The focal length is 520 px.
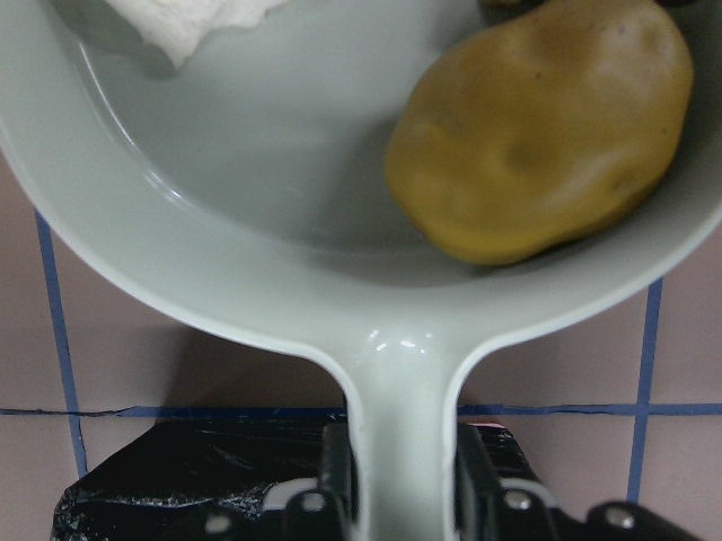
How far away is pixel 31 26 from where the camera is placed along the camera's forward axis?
0.495 feet

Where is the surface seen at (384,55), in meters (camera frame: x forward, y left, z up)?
(0.175, -0.007, 0.072)

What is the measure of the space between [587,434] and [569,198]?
355 mm

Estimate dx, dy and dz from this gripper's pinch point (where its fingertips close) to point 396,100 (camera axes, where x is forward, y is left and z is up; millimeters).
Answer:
(19, 0, 116)

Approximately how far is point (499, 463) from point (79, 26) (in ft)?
1.15

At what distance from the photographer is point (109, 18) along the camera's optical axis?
0.551ft

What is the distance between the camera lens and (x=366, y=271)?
17.6 centimetres

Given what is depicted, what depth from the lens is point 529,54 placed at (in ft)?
0.45

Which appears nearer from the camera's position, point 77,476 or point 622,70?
point 622,70

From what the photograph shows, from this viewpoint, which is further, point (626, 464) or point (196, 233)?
point (626, 464)

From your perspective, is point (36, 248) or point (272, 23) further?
point (36, 248)

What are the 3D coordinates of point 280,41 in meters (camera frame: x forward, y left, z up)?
(0.174, 0.028, 0.076)

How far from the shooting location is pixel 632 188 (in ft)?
0.46

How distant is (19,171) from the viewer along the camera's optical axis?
12.9cm

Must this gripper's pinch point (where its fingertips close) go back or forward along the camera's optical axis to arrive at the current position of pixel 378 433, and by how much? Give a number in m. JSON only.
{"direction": "back", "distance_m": 0.027}

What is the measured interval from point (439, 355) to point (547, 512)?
0.04 meters

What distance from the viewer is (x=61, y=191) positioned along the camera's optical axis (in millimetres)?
136

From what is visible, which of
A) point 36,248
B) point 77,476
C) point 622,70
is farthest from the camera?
point 77,476

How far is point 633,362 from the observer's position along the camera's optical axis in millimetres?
415

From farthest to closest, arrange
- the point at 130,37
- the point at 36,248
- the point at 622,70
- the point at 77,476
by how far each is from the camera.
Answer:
the point at 77,476 → the point at 36,248 → the point at 130,37 → the point at 622,70

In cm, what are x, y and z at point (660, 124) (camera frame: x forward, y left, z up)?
(13.3, -7.6, 3.7)

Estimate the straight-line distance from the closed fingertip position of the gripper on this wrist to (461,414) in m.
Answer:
0.29

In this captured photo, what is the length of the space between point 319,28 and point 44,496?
1.614ft

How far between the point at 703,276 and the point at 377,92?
341mm

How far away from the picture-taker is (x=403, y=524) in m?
0.13

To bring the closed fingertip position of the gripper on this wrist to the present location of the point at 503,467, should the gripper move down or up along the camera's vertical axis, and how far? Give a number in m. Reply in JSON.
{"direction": "down", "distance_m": 0.080}

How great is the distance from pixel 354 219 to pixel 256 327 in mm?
62
